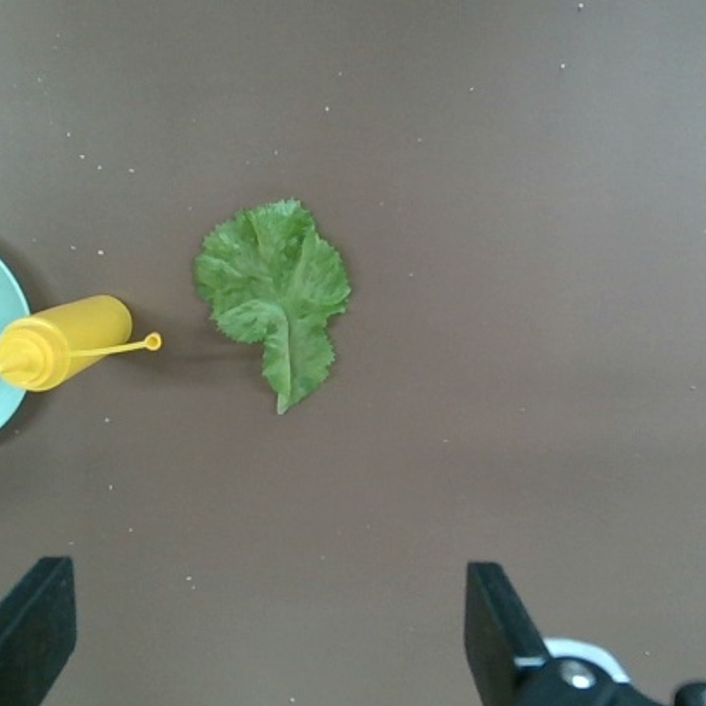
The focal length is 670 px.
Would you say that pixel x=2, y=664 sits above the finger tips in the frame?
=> no
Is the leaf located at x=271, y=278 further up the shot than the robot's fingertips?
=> yes
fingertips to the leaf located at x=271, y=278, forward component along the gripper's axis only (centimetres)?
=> about 38 cm
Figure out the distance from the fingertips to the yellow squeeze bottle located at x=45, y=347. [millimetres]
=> about 292 mm
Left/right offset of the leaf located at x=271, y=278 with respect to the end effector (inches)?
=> 1 in to the left
